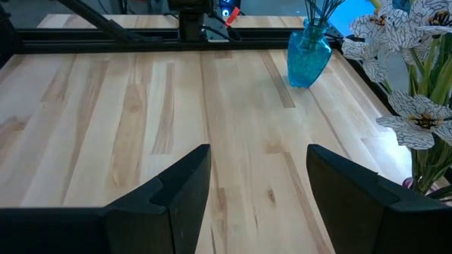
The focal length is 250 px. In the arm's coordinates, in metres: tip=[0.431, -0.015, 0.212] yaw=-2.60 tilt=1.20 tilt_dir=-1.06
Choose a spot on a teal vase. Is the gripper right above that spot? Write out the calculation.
Teal vase: pixel (309, 52)
Where the gripper would land: below the image
Error right in the image ≈ 0.122 m
Error up in the image ≈ 0.336 m
Image right, in the arm's axes = (cos(yaw), sin(yaw)) = (cos(-2.60), sin(-2.60)) = (-0.857, -0.516)
Image up, in the arm's axes = (-sin(yaw), cos(yaw)) = (0.516, -0.857)
Move = error right × image right + error up × image up = 0.122 × (-0.857, -0.516) + 0.336 × (0.516, -0.857) = (0.069, -0.351) m
Target = tip + move = (0.431, -0.015) + (0.069, -0.351) = (0.500, -0.366) m
Length of the move = √(0.069² + (-0.351)²) = 0.358 m
Lined up (within 0.02 m)? 0.358 ≥ 0.02, so no
